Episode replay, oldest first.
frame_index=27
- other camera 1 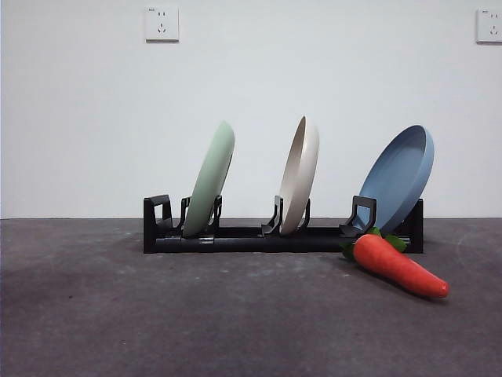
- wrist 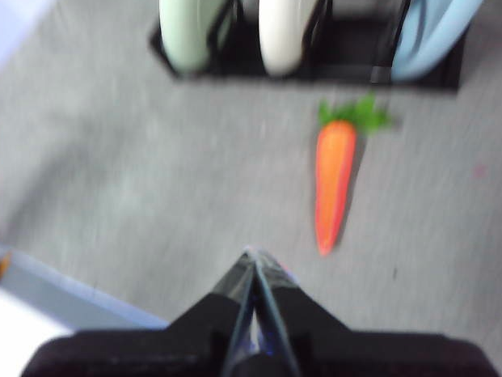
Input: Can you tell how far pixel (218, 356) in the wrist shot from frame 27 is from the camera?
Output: 64 mm
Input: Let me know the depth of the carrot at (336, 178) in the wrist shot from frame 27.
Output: 379 mm
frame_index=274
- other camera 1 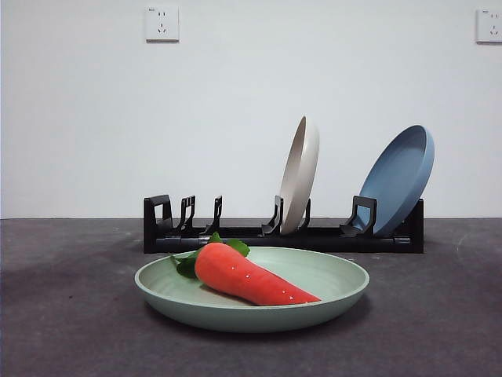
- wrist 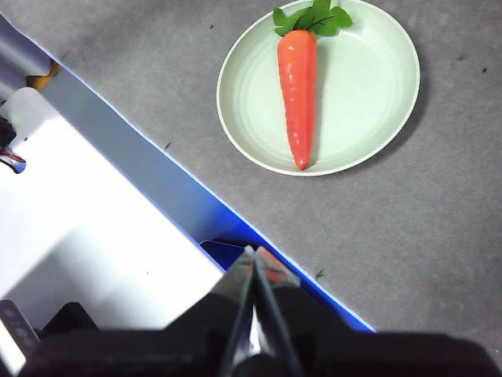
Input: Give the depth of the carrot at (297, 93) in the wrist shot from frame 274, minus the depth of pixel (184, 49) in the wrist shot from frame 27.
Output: -112 mm
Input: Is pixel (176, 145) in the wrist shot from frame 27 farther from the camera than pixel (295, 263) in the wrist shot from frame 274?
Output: yep
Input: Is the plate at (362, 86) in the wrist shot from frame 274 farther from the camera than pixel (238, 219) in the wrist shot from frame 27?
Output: nope
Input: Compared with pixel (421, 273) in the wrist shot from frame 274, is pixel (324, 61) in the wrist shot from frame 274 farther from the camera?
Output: yep
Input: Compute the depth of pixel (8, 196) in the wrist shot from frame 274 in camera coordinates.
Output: 458 mm
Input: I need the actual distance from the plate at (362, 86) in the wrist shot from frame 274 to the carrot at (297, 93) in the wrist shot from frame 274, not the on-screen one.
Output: 69 mm
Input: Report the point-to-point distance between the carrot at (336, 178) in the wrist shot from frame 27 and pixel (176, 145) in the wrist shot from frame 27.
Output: 242 mm
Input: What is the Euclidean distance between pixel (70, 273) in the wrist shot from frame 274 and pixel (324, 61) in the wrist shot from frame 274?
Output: 358 mm
